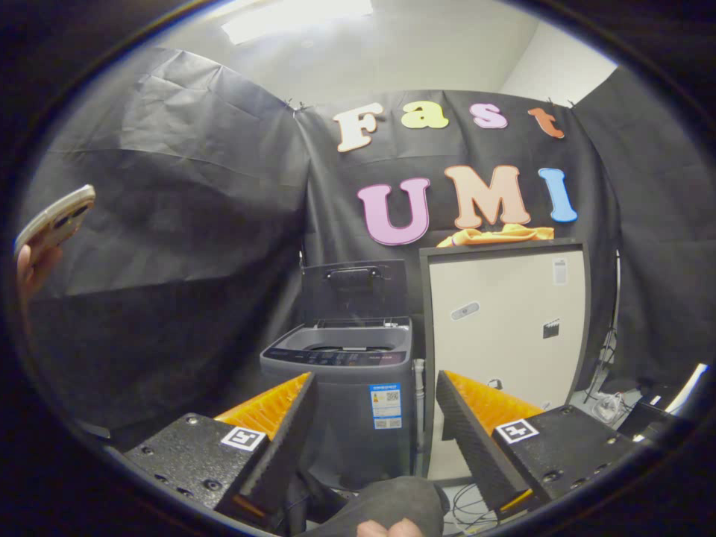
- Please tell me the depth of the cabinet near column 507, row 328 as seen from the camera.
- 38.0 cm
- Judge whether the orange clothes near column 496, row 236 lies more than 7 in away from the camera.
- Yes
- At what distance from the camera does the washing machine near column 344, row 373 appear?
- 45.1 cm
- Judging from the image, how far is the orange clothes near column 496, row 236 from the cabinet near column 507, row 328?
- 19.9 cm
